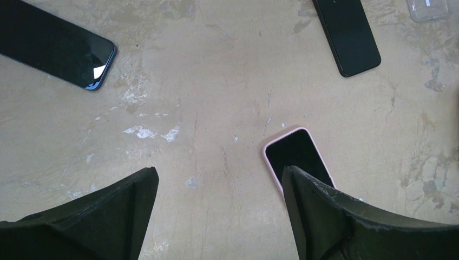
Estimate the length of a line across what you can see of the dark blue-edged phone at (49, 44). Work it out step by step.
True size ≈ 7.0 cm
Endpoints: (39, 70), (61, 19)
Size in pixels = sqrt((61 - 39)^2 + (70 - 19)^2) = 56 px
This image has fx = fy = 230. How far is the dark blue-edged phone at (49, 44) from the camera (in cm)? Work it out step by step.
Depth = focal length * true size / size in pixels = 230 * 7.0 / 56 = 28.8 cm
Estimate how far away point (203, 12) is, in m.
0.326
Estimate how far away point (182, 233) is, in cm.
30.6
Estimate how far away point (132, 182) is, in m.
0.113
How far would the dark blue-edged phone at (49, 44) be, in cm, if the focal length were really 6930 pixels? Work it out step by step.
Depth = focal length * true size / size in pixels = 6930 * 7.0 / 56 = 866.2 cm
